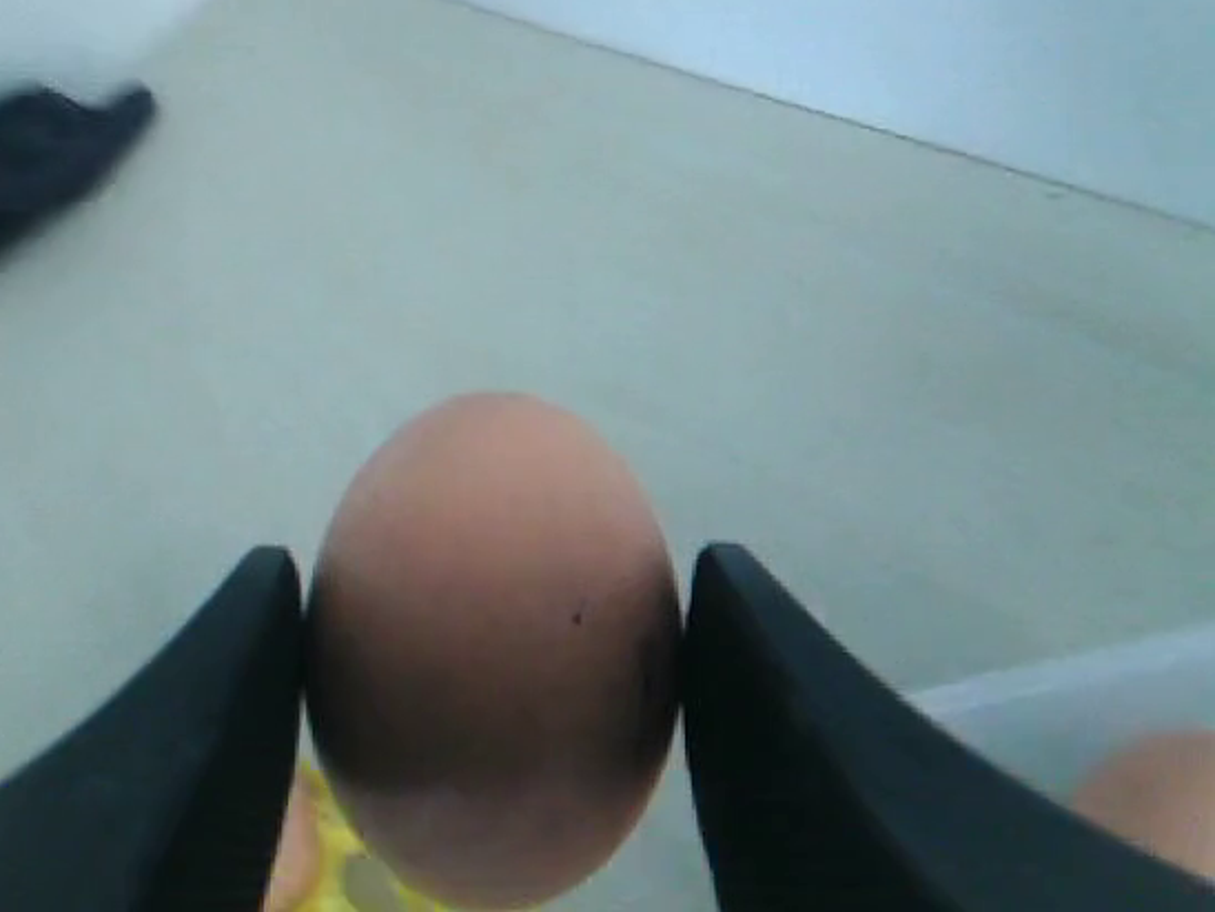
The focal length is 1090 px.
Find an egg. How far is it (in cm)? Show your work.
Position in the image: (497, 624)
Opposite edges: (309, 645), (677, 658)
Span in the image = sqrt((677 - 309)^2 + (658 - 645)^2) = 368 px
Physical span ≈ 3.8 cm
Distance = focal length * physical span / span in the image = 1090 * 3.8 / 368 = 11.3 cm
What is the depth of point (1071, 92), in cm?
38.4
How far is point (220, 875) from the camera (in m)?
0.088
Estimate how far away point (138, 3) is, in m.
0.838
